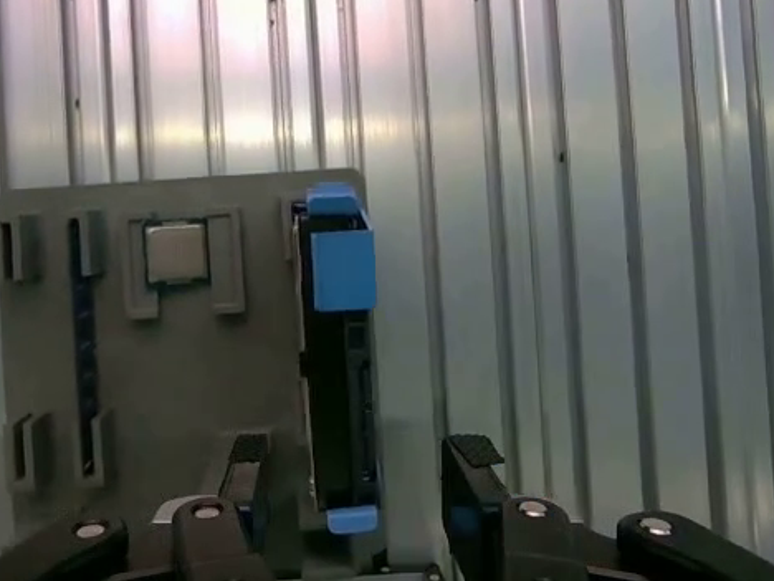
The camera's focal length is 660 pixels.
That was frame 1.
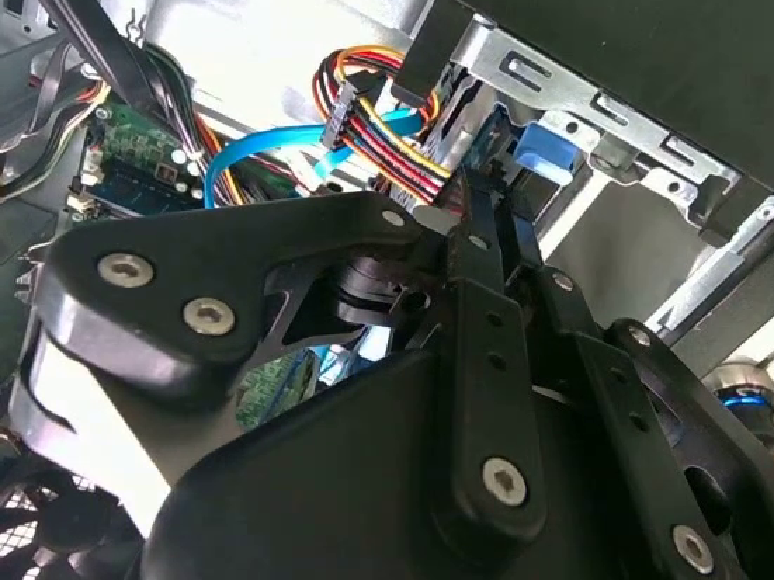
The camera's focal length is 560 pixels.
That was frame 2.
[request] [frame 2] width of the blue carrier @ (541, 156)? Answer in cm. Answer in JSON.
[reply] {"answer_cm": 1.2}
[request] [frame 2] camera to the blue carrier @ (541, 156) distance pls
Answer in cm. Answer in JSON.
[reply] {"answer_cm": 14.9}
